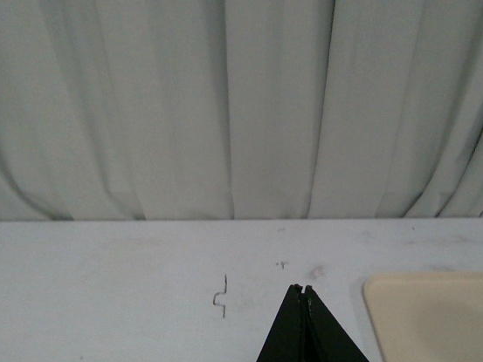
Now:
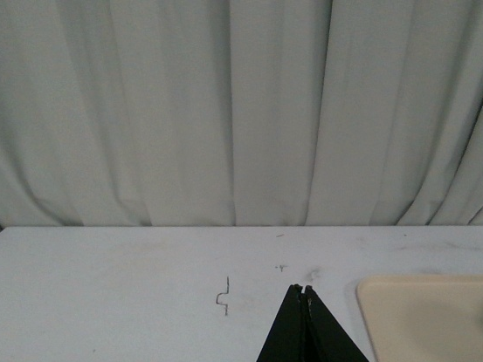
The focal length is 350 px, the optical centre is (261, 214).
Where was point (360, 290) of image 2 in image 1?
[367, 289]
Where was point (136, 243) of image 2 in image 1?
[129, 239]
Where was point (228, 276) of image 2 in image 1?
[226, 274]
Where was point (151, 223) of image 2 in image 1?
[145, 217]
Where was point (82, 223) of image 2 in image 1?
[71, 217]
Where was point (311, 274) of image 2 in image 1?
[314, 271]
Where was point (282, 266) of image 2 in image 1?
[283, 263]
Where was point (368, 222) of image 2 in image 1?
[374, 215]
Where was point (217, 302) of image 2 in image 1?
[215, 303]
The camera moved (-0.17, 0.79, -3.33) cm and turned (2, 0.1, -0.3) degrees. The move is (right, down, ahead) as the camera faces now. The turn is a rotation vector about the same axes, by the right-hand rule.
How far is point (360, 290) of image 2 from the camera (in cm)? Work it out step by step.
Match in image 1: (367, 289)
Lens distortion: small
Without the rotation = (367, 289) rotated by (-2, -0.1, 0.3) degrees = (367, 302)
Shift in y = 302 - 290 = 12 px
Pixels from centre = 302 - 214 = 88 px
Depth = (focal length × move down - pixels from centre × move ahead) / shift = (350 × 0.79 - 88 × (-3.33)) / 12 = (276.5 - (-293.04)) / 12 = 569.54 / 12 = 47.5 cm
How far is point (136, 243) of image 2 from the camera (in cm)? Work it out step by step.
Match in image 1: (129, 239)
Lens distortion: small
Without the rotation = (129, 239) rotated by (-2, -0.1, 0.3) degrees = (128, 251)
Shift in x = 128 - 136 = -8 px, too small to triangulate
Depth ≈ 56.2 cm
